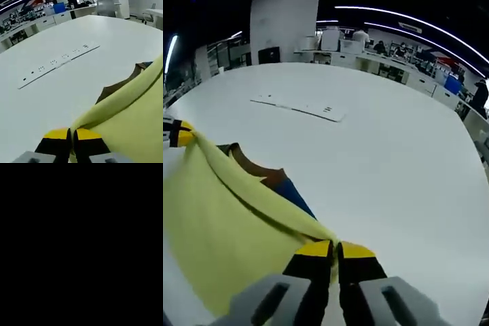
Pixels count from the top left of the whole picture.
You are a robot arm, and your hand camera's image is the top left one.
Give me the depth of the spot at x=7, y=108. Measure in inches.
About 8.4 inches.
Give me the depth of the spot at x=75, y=4. Measure in inches.
About 80.9 inches.
Give me the depth of the spot at x=57, y=34. Measure in inches.
About 21.5 inches.
Give me the depth of the spot at x=22, y=14. Measure in inches.
About 163.2 inches.
Give me the depth of the spot at x=98, y=8. Measure in inches.
About 87.1 inches.
Give me the depth of the spot at x=85, y=37. Measure in inches.
About 16.5 inches.
How far into the scene is the spot at x=17, y=133, counting from the camera, in inches?
About 6.3 inches.
Straight-line distance, the spot at x=7, y=108 to the spot at x=98, y=8, in inches?
About 113.8 inches.
